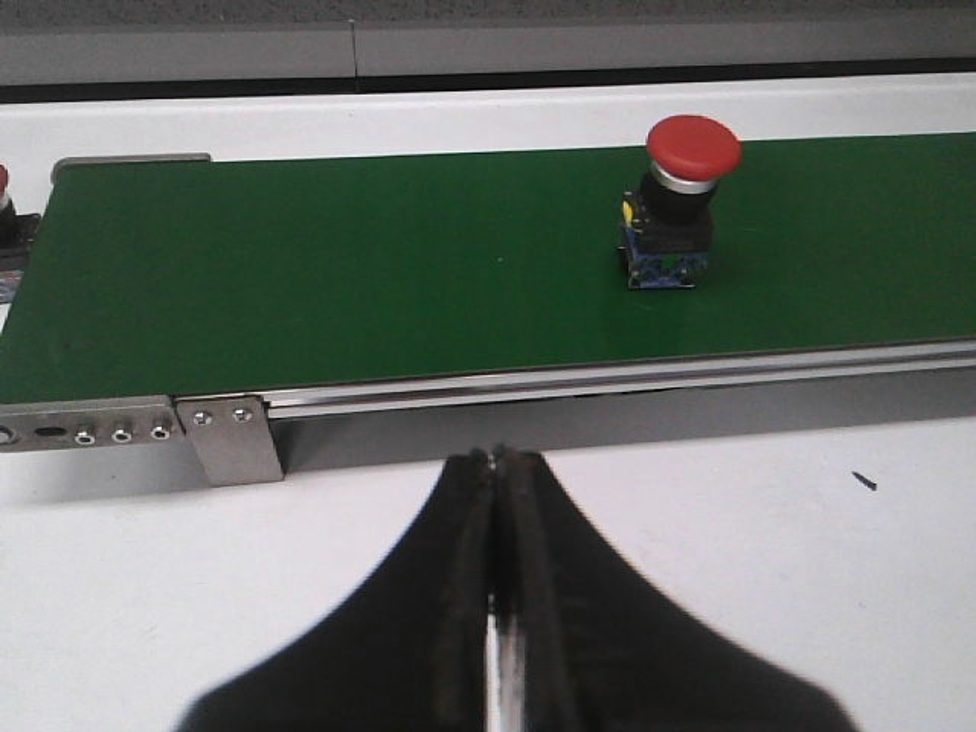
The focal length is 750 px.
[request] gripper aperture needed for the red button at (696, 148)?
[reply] Maybe 3.8 centimeters.
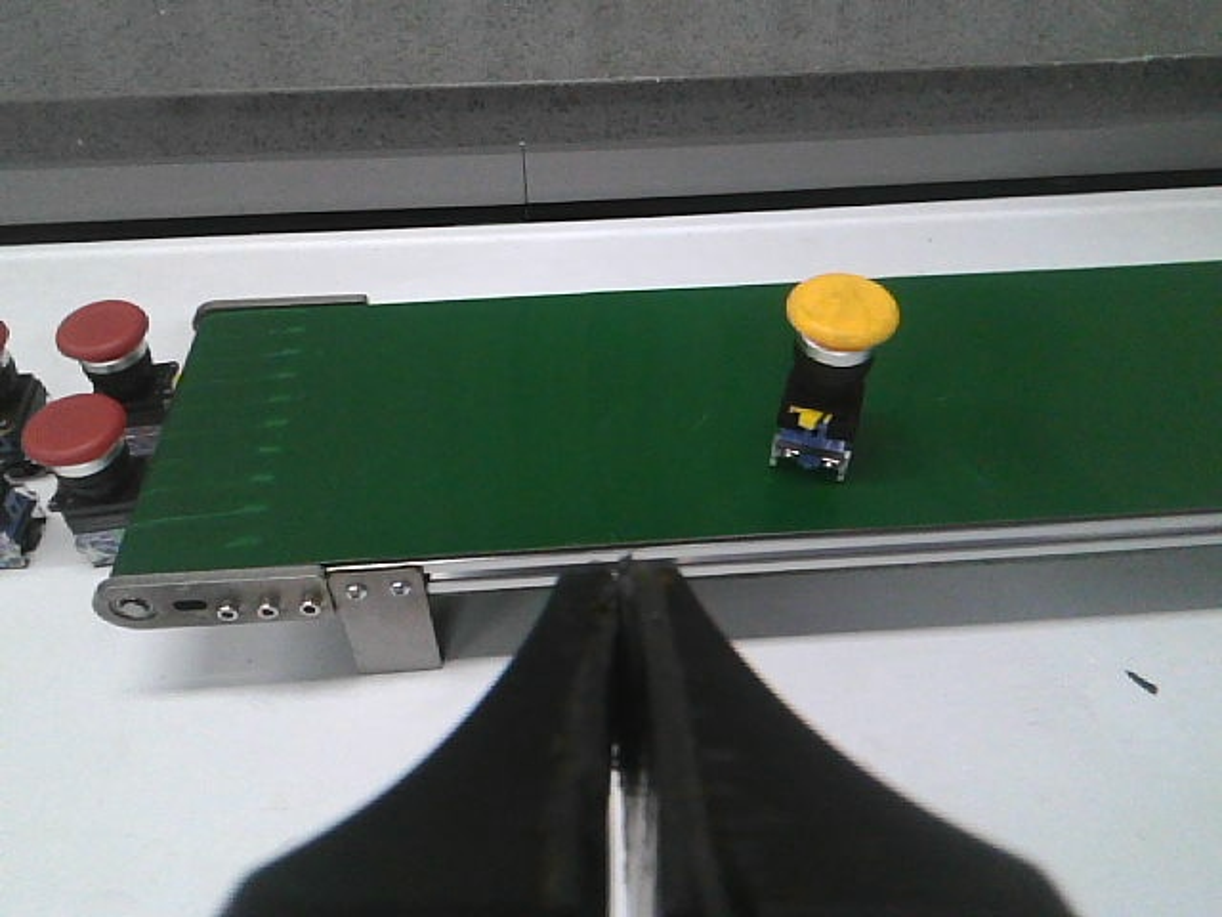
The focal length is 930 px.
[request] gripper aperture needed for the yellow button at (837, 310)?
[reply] Maybe 3.7 centimeters.
